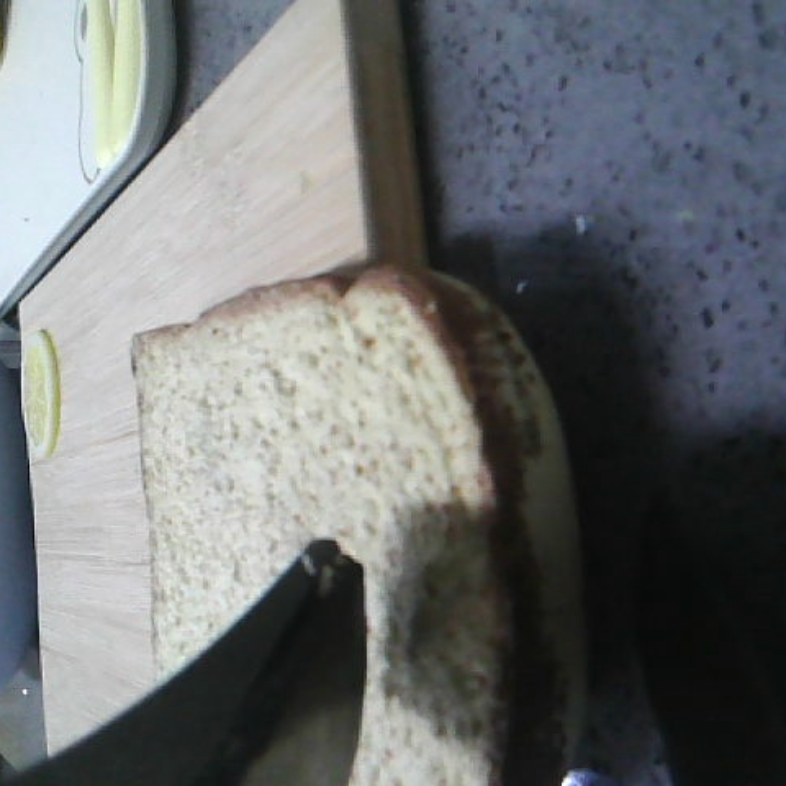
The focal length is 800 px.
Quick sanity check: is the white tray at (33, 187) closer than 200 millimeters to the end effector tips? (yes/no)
No.
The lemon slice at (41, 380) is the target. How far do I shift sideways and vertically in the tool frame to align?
20.1 centimeters to the left; 6.0 centimeters down.
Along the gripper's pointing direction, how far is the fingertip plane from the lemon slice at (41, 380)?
Roughly 24.1 centimeters.
